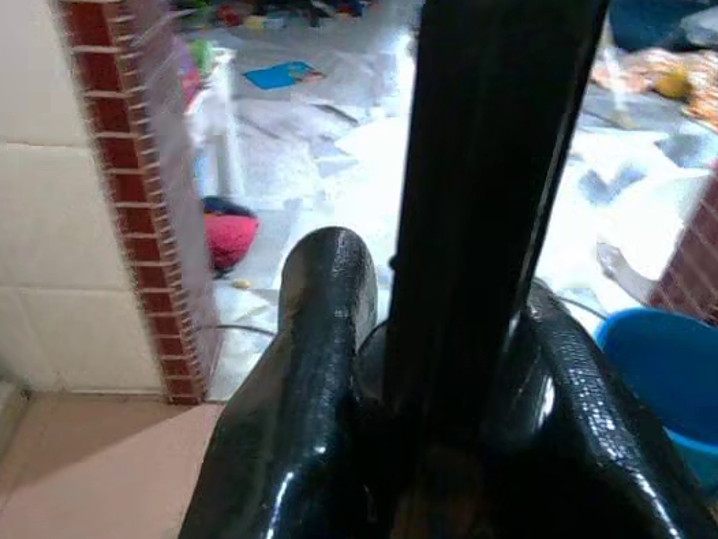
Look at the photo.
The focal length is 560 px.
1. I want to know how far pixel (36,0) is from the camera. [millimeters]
584 mm
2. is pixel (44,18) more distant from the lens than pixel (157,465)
No
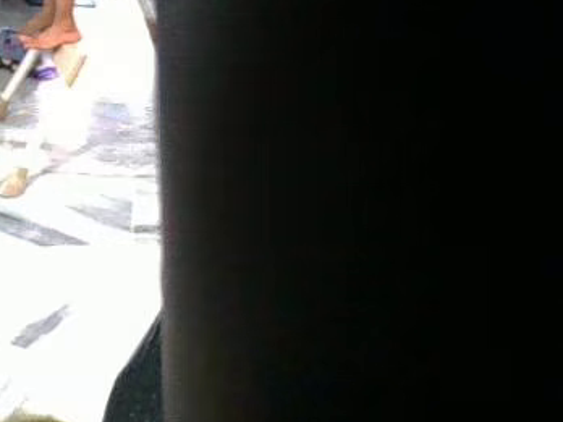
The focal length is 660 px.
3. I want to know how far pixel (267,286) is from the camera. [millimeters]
59 mm
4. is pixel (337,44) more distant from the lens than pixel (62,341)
No
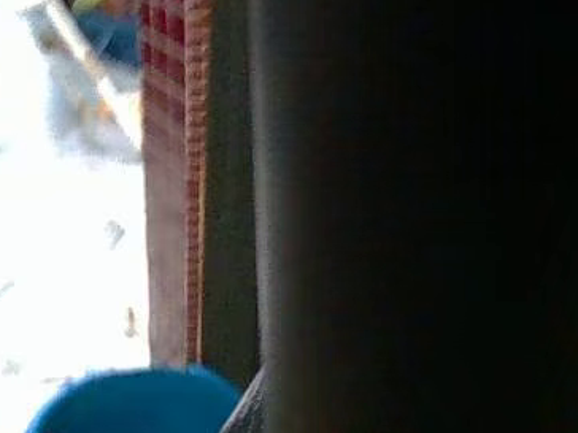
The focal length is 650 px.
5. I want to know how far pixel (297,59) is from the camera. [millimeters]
58 mm
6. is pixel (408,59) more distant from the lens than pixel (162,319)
No
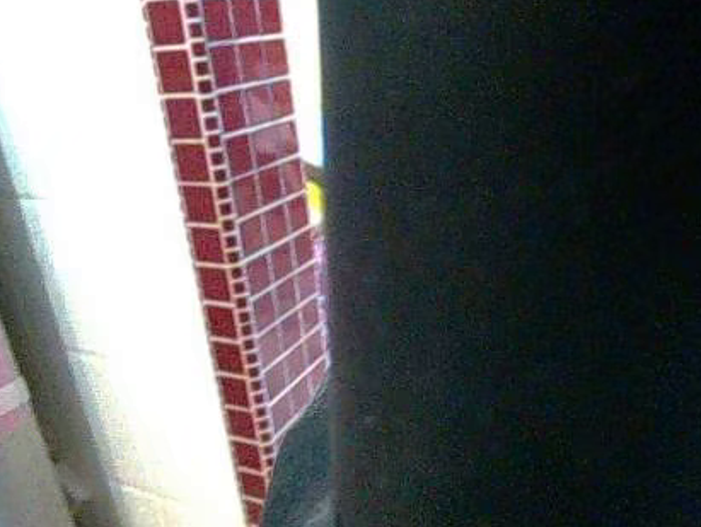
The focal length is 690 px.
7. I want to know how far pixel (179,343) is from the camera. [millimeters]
922 mm
